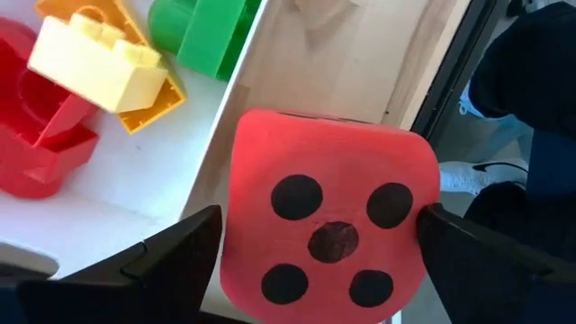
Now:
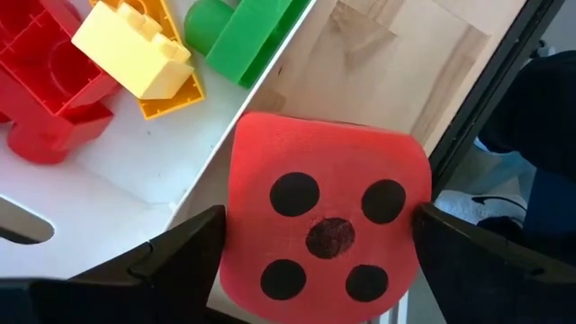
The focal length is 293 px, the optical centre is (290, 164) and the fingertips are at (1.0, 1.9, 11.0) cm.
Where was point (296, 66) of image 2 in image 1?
[259, 53]
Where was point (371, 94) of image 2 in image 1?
[339, 73]
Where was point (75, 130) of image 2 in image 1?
[59, 159]
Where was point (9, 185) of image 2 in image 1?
[5, 226]
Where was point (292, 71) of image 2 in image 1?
[255, 59]
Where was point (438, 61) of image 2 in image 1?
[407, 30]
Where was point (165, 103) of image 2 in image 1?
[146, 114]
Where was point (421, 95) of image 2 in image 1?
[393, 68]
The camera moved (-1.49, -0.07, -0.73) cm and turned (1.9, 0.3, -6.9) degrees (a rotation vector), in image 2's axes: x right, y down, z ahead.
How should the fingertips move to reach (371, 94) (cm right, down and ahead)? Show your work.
In image 1: (339, 73)
Lens distortion: small
With the camera's turn undone = (339, 73) rotated by (-1.9, -0.3, 6.9) degrees = (347, 90)
Disparity in x = 347 - 371 = -24 px
Pixels from centre = 347 - 290 = 57 px
Depth = (focal length × move right - pixels from centre × move ahead) / disparity = (293 × (-1.49) - 57 × (-0.73)) / (-24) = (-436.57 - (-41.61)) / (-24) = -394.96 / (-24) = 16.5 cm
Right of the camera = (x - centre x) × depth / focal length = (371 - 290) × 16.5 / 293 = 4.6 cm
Down from the camera = (y - centre y) × depth / focal length = (94 - 164) × 16.5 / 293 = -3.9 cm
From the fingertips = (right, down, depth) - fingertips = (4.6, -3.9, 16.5) - (1.0, 1.9, 11.0) = (3.6, -5.8, 5.5) cm
Is that point where the fingertips would close? no
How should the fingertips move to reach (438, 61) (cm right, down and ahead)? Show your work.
In image 1: (407, 30)
Lens distortion: small
With the camera's turn undone = (407, 30) rotated by (-1.9, -0.3, 6.9) degrees = (418, 56)
Disparity in x = 418 - 438 = -20 px
Pixels from centre = 418 - 290 = 128 px
Depth = (focal length × move right - pixels from centre × move ahead) / disparity = (293 × (-1.49) - 128 × (-0.73)) / (-20) = (-436.57 - (-93.44)) / (-20) = -343.13 / (-20) = 17.2 cm
Right of the camera = (x - centre x) × depth / focal length = (438 - 290) × 17.2 / 293 = 8.7 cm
Down from the camera = (y - centre y) × depth / focal length = (61 - 164) × 17.2 / 293 = -6.0 cm
From the fingertips = (right, down, depth) - fingertips = (8.7, -6.0, 17.2) - (1.0, 1.9, 11.0) = (7.7, -7.9, 6.2) cm
Is that point where the fingertips would close? no
